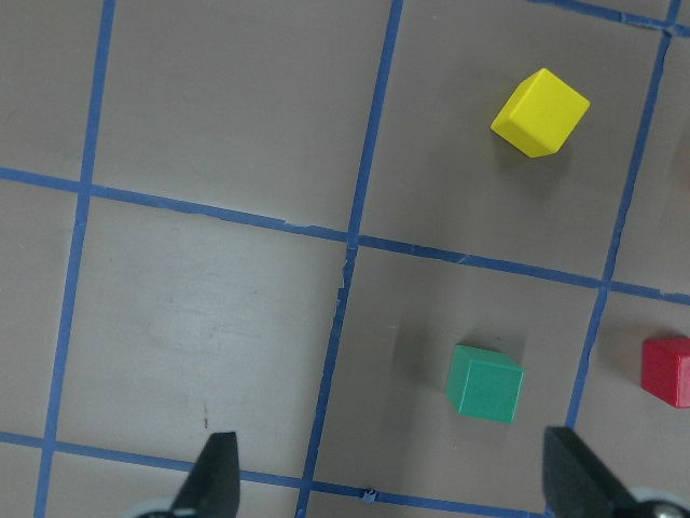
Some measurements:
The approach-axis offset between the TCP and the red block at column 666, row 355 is 0.289 meters.
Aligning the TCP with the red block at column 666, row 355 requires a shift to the right.
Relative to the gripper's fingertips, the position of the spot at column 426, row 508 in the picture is lower.
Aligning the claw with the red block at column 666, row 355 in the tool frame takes 0.274 meters to the right and 0.061 meters down.
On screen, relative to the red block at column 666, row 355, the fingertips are lower.
